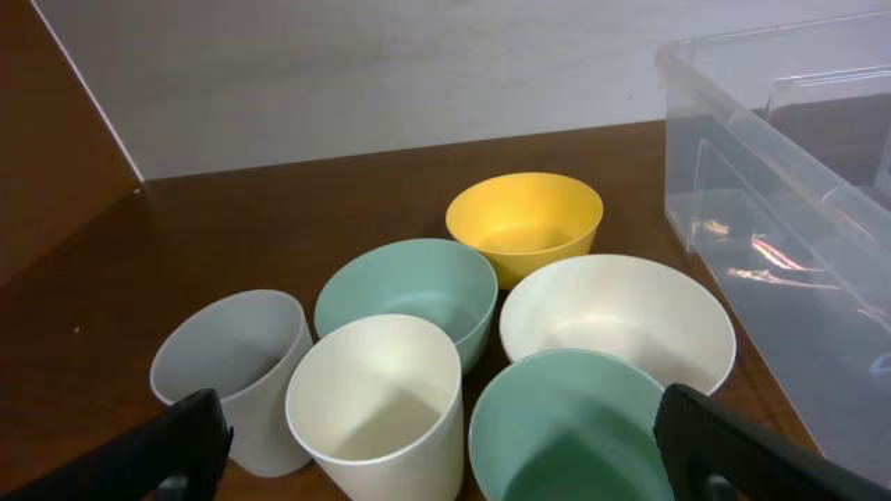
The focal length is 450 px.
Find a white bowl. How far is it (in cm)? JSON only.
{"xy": [604, 304], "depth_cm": 29.6}
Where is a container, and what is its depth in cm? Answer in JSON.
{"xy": [777, 139], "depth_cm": 19.7}
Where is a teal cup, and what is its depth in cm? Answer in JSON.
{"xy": [425, 277], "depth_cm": 34.5}
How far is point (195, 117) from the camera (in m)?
0.613
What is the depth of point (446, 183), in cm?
51.3
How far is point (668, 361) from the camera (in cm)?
26.7
